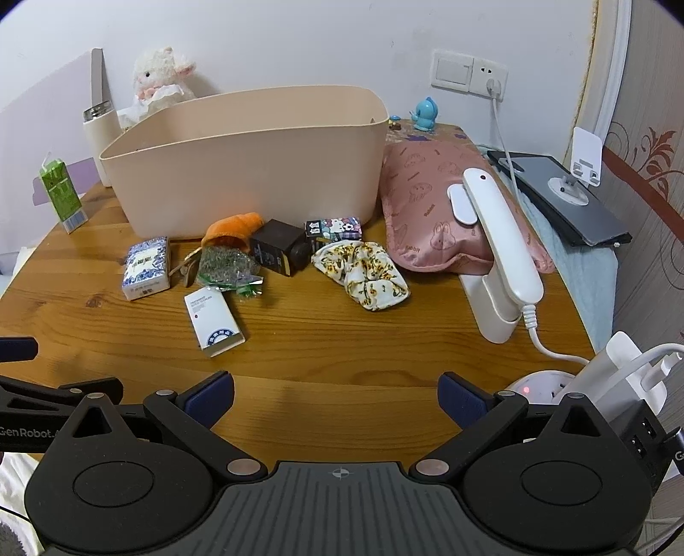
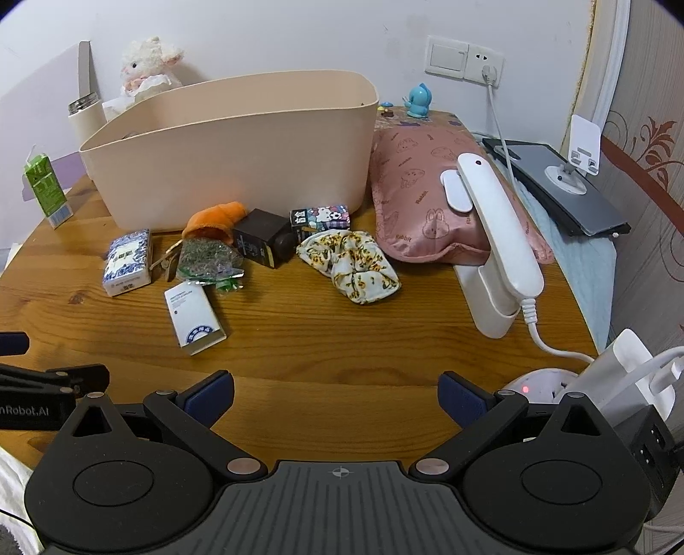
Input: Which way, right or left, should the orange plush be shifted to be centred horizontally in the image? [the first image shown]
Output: Right.
